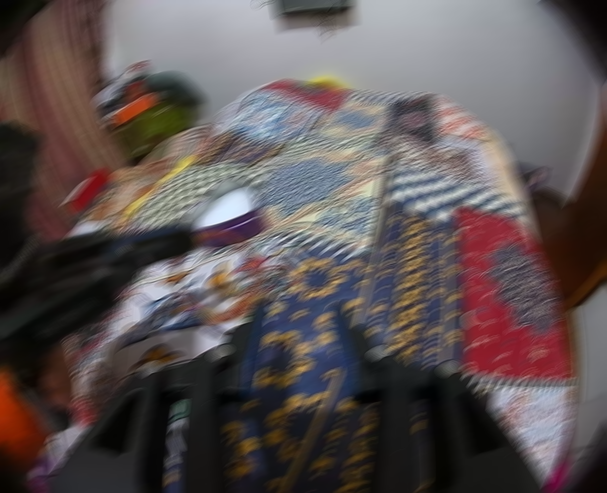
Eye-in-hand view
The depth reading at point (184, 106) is 1345mm.
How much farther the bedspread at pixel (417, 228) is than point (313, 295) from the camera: 45mm.
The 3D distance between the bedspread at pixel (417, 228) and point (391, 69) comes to 1260mm.
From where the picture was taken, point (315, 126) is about 517mm away.
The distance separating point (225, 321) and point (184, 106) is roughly 1799mm.
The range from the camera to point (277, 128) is 506mm.
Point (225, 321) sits 164mm from the camera.
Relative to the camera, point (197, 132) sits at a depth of 917mm.
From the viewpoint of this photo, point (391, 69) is 916mm away.
